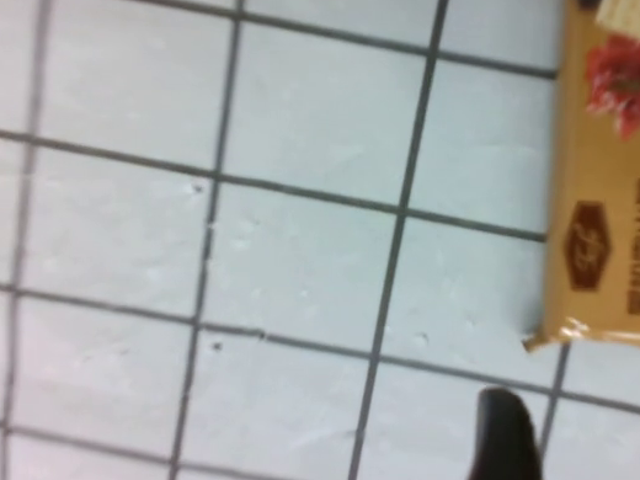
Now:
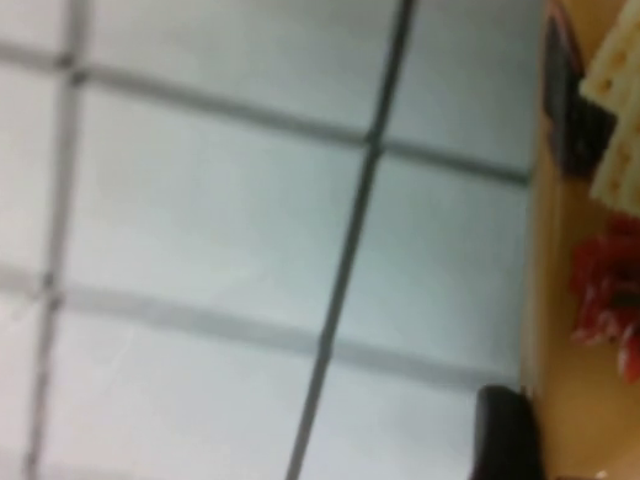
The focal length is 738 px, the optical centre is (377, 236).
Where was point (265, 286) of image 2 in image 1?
[361, 160]
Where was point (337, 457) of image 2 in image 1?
[416, 288]
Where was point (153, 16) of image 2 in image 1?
out of view
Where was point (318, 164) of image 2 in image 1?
[395, 70]
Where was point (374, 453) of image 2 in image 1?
[442, 284]
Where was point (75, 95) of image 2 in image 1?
[238, 28]
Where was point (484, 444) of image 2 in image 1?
on the gripper
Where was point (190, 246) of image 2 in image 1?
[310, 133]
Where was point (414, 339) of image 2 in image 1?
[467, 196]
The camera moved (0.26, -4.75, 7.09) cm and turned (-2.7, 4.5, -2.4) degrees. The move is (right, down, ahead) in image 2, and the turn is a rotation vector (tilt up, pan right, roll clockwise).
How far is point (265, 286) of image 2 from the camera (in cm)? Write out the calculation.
Same point in image 1: (361, 160)
Lens distortion: small
With the camera's turn undone = (361, 160) rotated by (2.7, -4.5, 2.4) degrees = (306, 122)
Shift in y = 122 - 286 = -164 px
Pixels from centre = 122 - 236 = -114 px
Depth = (focal length × move down - pixels from centre × move ahead) / shift = (738 × (-4.75) - (-114) × 7.09) / (-164) = (-3505.5 - (-808.26)) / (-164) = -2697.24 / (-164) = 16.4 cm
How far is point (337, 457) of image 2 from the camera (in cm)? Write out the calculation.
Same point in image 1: (416, 288)
Lens distortion: small
With the camera's turn undone = (416, 288) rotated by (2.7, -4.5, 2.4) degrees = (357, 253)
Shift in y = 253 - 457 = -204 px
Pixels from centre = 253 - 236 = 17 px
Depth = (focal length × move down - pixels from centre × move ahead) / shift = (738 × (-4.75) - 17 × 7.09) / (-204) = (-3505.5 - 120.53) / (-204) = -3626.03 / (-204) = 17.8 cm
